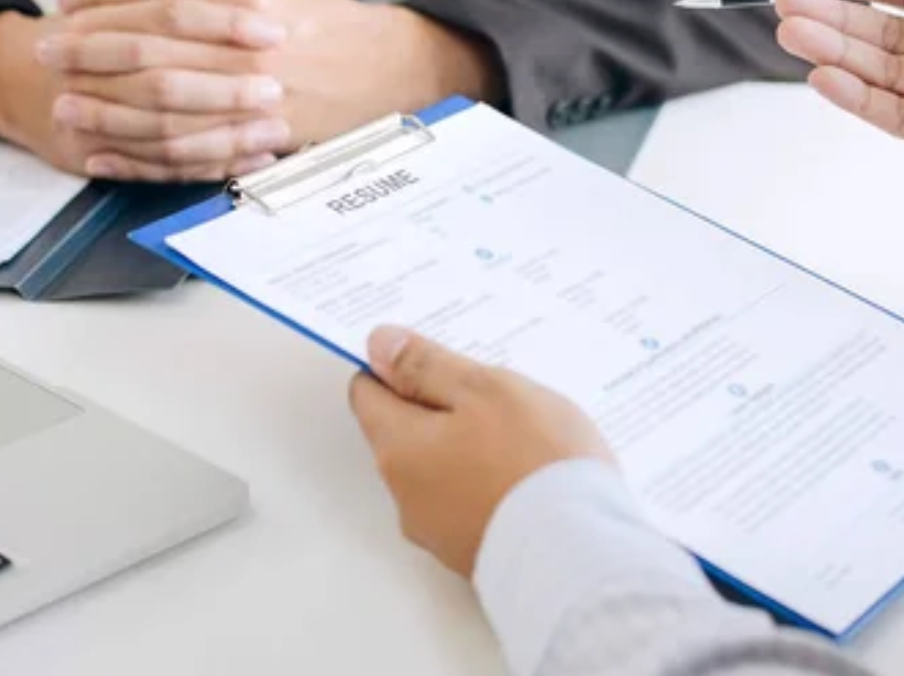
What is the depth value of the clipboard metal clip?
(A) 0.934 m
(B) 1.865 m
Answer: A
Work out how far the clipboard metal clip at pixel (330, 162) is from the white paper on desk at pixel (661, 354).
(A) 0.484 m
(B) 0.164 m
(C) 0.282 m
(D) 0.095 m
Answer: B
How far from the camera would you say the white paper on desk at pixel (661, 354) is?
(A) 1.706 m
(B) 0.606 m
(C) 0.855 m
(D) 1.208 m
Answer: C
